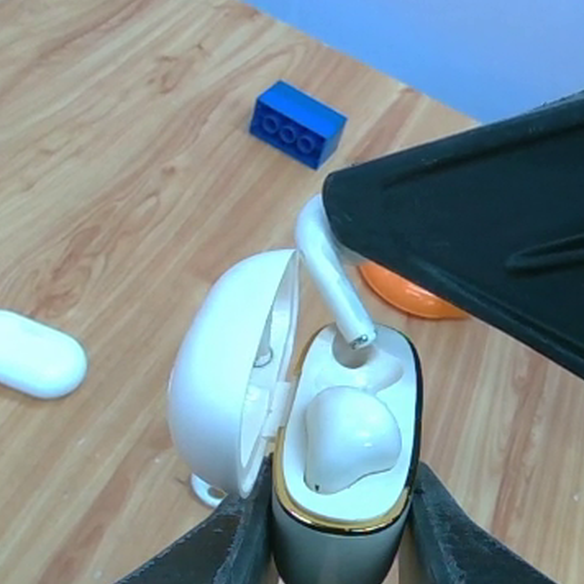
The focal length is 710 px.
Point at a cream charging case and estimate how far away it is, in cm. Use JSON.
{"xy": [241, 392], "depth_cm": 10.0}
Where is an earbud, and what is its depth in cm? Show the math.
Position in the image: (348, 420)
Edges: (351, 387), (354, 482)
Apparent span = √((354 − 351)² + (482 − 387)²) = 95 px
Actual span ≈ 1.5 cm
Depth = focal length × actual span / apparent span = 710 × 1.5 / 95 = 11.2 cm
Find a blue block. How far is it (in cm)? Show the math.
Position in the image: (294, 122)
Edges: (258, 102), (335, 146)
Apparent span = √((335 − 258)² + (146 − 102)²) = 89 px
Actual span ≈ 6.9 cm
Depth = focal length × actual span / apparent span = 710 × 6.9 / 89 = 55.0 cm
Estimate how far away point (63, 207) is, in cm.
46.6
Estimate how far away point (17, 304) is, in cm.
41.4
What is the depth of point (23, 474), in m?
0.359
